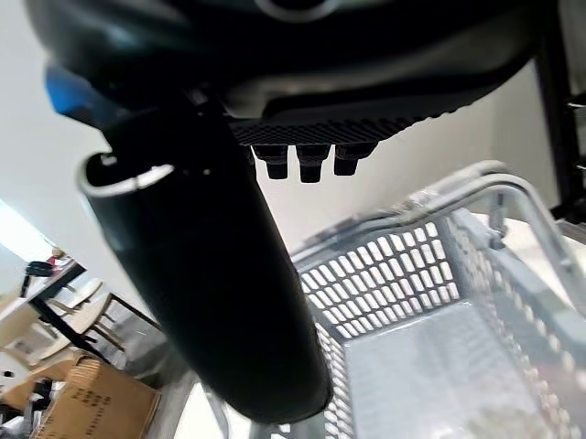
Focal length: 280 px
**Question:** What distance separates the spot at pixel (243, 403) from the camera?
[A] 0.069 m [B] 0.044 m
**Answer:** [A] 0.069 m

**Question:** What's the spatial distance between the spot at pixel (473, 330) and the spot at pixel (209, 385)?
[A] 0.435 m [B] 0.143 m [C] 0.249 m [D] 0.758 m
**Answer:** [A] 0.435 m

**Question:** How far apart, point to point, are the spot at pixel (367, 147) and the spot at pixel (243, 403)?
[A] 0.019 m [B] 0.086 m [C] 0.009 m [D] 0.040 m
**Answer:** [B] 0.086 m

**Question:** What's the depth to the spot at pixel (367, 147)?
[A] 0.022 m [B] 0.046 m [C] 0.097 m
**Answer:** [C] 0.097 m

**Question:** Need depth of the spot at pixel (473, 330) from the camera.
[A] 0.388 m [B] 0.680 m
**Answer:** [A] 0.388 m

